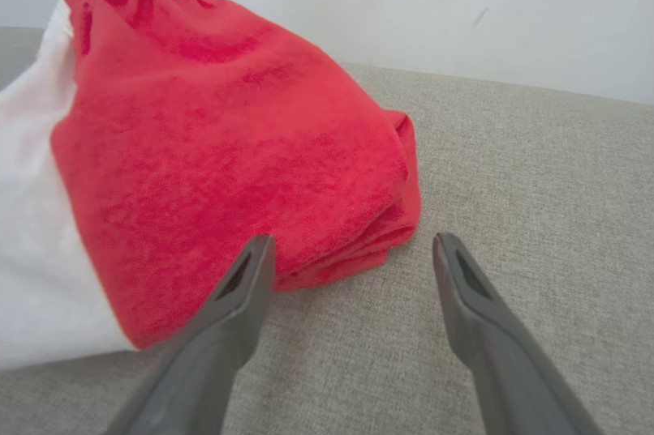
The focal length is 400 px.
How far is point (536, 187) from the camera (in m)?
0.189
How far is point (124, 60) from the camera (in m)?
0.112
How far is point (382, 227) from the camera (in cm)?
13.3
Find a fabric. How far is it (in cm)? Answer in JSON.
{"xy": [184, 136], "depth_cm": 10.4}
